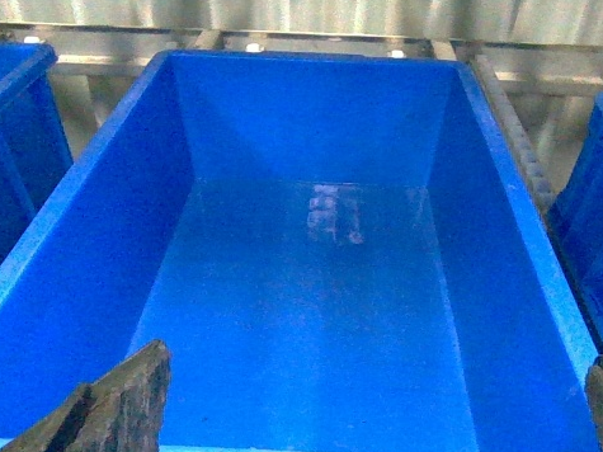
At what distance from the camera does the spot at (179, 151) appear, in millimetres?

The camera is 643 millimetres from the spot at (179, 151).

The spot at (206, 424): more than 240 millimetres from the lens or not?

Yep.

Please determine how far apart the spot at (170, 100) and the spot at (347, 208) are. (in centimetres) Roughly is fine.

25 centimetres

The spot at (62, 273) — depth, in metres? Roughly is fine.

0.36 metres or so.

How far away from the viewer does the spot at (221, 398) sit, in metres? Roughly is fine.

0.44 metres, roughly.

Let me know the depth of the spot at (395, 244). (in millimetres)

Looks like 603 millimetres.

